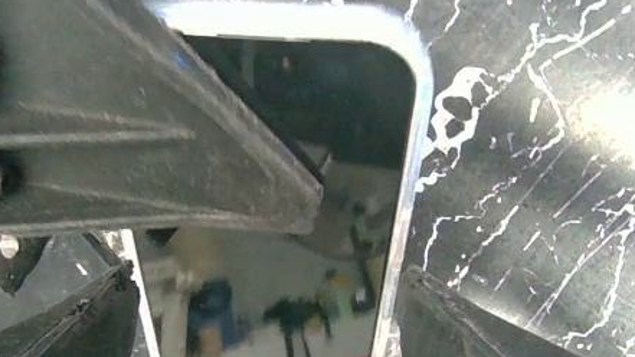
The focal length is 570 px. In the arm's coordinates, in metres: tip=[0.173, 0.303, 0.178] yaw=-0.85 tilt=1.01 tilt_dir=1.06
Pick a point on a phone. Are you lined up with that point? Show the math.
Phone: at (265, 326)
Spot straight below the gripper: (280, 279)
Offset right in the picture: about -0.011 m
Offset up in the picture: about -0.016 m
Picture right, in the arm's axes = (cos(yaw), sin(yaw)) = (cos(-0.85), sin(-0.85)) = (0.660, -0.751)
Picture up, in the arm's axes = (-sin(yaw), cos(yaw)) = (0.751, 0.660)
Move = offset right * picture right + offset up * picture up = -0.011 * (0.660, -0.751) + (-0.016) * (0.751, 0.660) = (-0.019, -0.002) m
Target = tip + move = (0.173, 0.303) + (-0.019, -0.002) = (0.154, 0.301) m
Length of the move = sqrt((-0.019)^2 + (-0.002)^2) = 0.019 m
Lined up (within 0.02 m)? 0.019 < 0.02, so yes
